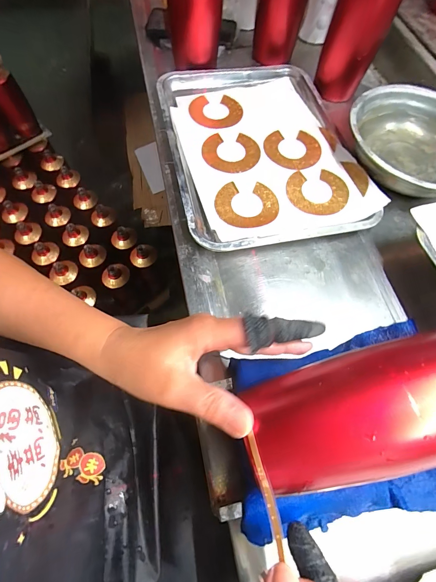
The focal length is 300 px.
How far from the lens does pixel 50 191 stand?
95.7cm

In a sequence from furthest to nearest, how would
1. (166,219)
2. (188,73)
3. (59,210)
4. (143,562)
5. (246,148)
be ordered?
(166,219), (59,210), (188,73), (246,148), (143,562)

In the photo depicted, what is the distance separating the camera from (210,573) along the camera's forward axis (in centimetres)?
30.0

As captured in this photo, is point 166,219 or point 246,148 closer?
point 246,148

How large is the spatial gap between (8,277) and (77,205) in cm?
75.5

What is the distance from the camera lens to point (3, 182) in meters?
0.975

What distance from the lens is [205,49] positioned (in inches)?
22.17

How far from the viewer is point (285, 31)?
0.509 metres

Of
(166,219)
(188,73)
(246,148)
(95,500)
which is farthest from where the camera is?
(166,219)

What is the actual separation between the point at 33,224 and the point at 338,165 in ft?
2.856

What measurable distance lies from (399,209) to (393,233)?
0.040 meters

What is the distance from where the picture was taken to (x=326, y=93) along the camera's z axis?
50.9cm

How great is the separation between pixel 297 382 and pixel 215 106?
1.451ft

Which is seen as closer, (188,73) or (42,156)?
(188,73)

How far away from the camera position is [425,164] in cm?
44.5

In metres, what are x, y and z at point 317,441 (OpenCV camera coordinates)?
(0.066, 0.101, 0.198)

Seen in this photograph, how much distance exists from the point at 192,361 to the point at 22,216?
3.091 ft

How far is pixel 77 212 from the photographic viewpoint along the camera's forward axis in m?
0.922

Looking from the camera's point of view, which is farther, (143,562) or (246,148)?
(246,148)

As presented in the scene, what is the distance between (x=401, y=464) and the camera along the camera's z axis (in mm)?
190

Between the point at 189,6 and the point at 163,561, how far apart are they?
2.392ft

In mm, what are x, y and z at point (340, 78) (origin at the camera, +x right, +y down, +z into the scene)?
(201, -348, 486)

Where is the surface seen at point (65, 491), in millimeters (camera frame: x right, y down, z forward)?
(-115, 150, 223)
